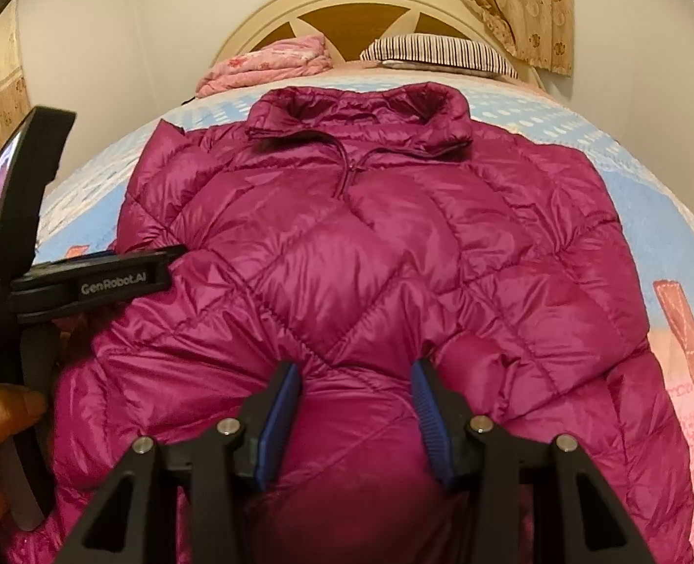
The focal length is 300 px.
Between the surface at (271, 437) and the surface at (177, 197), the one closer to the camera is the surface at (271, 437).
Looking through the camera, the surface at (268, 515) is about 7.2 centimeters away.
The surface at (285, 331) lies at a distance from the surface at (338, 501) of about 7.0 centimeters.
